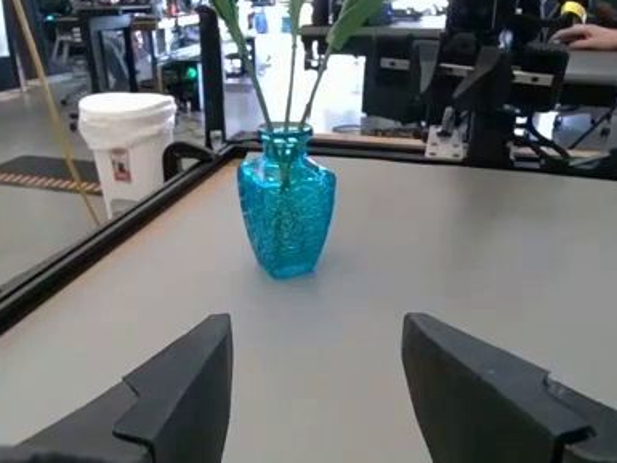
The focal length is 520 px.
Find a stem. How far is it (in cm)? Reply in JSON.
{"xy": [303, 125], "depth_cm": 43.2}
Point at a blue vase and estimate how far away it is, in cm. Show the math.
Location: (286, 185)
Edges: (281, 123), (295, 275)
Size in the image = sqrt((295 - 281)**2 + (275 - 123)**2) = 153 px
True size ~ 13.2 cm
Depth = focal length * true size / size in the image = 520 * 13.2 / 153 = 44.9 cm
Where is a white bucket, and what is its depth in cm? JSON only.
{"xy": [125, 120], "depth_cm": 237.0}
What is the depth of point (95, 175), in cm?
333.1
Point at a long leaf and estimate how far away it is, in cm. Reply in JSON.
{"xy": [356, 12], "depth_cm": 37.9}
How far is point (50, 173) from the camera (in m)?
3.407
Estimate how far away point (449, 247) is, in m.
0.509
